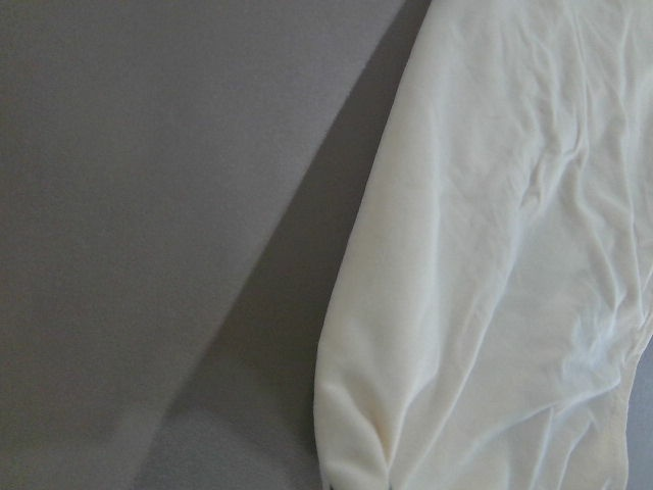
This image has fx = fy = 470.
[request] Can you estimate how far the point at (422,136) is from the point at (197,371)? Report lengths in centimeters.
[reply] 12.6 centimeters
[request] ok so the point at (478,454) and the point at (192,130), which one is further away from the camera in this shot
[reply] the point at (478,454)
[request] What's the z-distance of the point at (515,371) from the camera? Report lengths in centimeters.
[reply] 24.6 centimeters
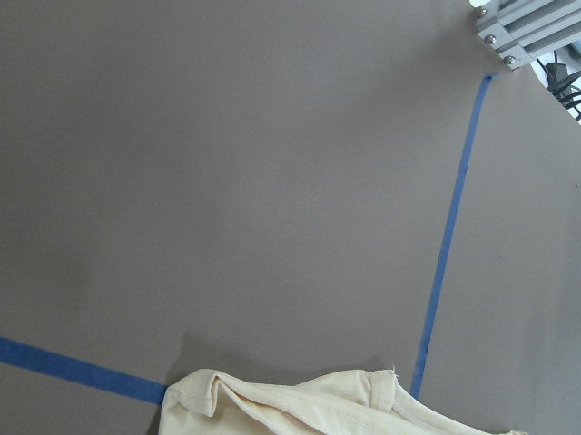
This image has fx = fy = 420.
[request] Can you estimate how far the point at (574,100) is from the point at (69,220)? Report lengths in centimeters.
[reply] 65.5 centimeters
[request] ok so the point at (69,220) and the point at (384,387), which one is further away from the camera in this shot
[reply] the point at (384,387)
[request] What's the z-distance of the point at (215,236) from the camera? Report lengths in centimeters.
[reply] 24.7 centimeters
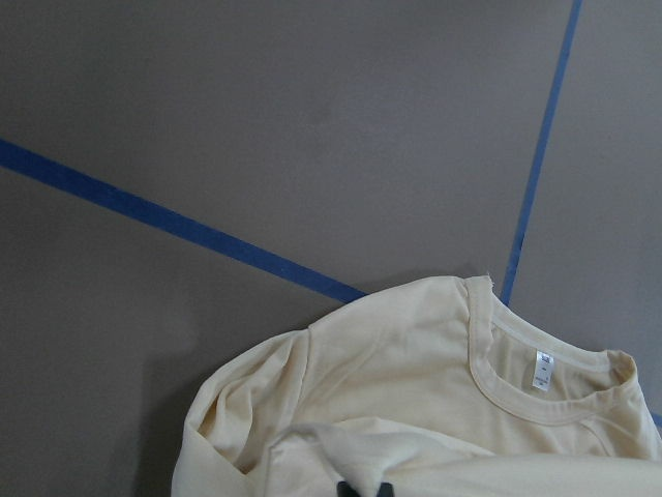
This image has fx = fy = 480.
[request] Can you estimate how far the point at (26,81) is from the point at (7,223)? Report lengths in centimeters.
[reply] 5.9 centimeters
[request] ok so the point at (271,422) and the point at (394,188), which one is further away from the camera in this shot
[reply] the point at (394,188)
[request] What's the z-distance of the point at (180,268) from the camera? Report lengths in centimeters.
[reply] 22.9 centimeters
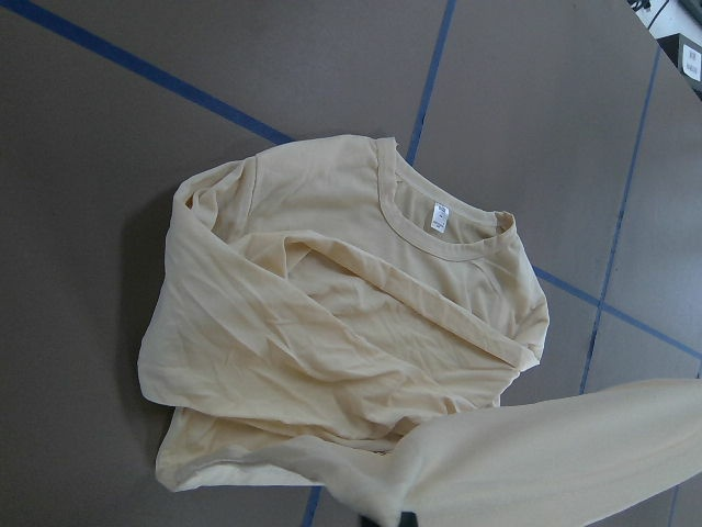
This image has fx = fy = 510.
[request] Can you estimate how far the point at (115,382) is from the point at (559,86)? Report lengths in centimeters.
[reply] 56.7 centimeters
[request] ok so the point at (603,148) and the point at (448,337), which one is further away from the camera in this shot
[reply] the point at (603,148)
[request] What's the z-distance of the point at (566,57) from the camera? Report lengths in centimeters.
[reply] 61.3 centimeters
